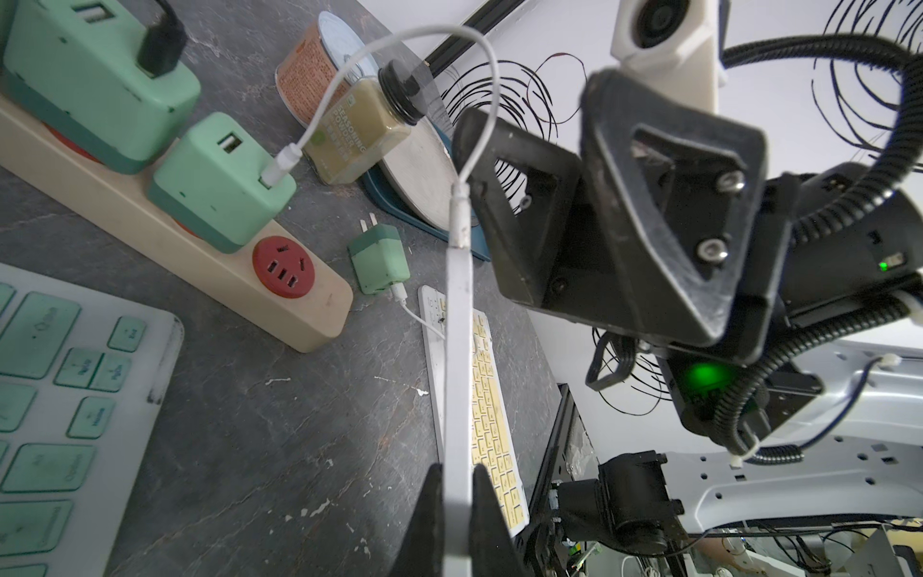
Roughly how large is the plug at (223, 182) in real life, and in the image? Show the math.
Real size: about 5.0 cm
Endpoints: (183, 225), (259, 144)
Apparent size = sqrt((259 - 183)^2 + (225 - 144)^2) = 111 px
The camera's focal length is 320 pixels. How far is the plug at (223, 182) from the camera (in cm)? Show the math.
Depth = focal length * real size / apparent size = 320 * 5.0 / 111 = 14.4 cm
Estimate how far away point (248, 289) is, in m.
0.17
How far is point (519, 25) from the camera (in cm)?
65.8
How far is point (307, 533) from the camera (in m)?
0.18
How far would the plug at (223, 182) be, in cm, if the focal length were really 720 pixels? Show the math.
Depth = focal length * real size / apparent size = 720 * 5.0 / 111 = 32.4 cm
